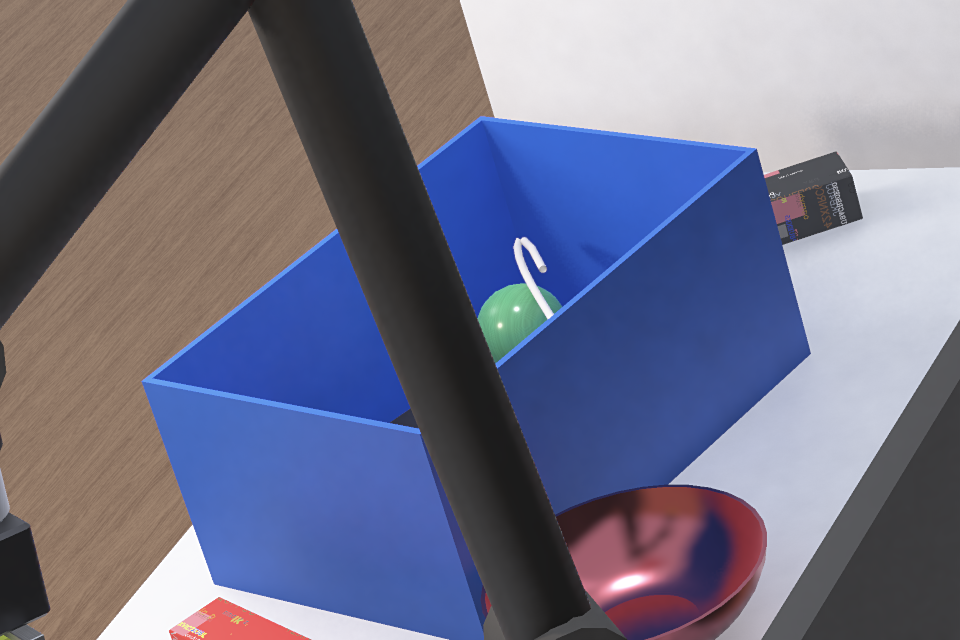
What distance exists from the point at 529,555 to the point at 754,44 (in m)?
0.890

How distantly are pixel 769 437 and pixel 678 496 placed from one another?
0.153 metres

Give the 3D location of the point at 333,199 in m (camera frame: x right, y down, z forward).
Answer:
(-0.083, -0.068, 2.245)

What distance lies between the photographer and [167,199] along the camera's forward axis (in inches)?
216.57

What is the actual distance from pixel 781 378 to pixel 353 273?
317 millimetres

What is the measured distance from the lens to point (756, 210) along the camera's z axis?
2.785 metres

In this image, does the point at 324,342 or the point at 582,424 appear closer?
the point at 582,424

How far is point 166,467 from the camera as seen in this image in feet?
15.813

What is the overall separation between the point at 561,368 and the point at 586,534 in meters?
0.112

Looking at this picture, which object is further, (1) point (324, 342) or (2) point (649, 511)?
(1) point (324, 342)

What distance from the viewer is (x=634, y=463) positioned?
271.7cm

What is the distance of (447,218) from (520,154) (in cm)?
7.2

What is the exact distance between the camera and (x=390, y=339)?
7.514ft

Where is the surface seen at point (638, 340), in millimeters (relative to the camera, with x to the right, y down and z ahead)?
(108, 14, 2704)

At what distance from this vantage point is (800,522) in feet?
8.720

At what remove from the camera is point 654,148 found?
2836 millimetres

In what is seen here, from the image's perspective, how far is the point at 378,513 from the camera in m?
2.623

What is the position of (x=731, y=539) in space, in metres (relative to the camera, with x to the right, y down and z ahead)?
(0.166, 0.145, 2.605)

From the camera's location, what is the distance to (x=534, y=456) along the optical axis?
263.6cm

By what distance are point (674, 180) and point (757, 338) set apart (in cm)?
13.2
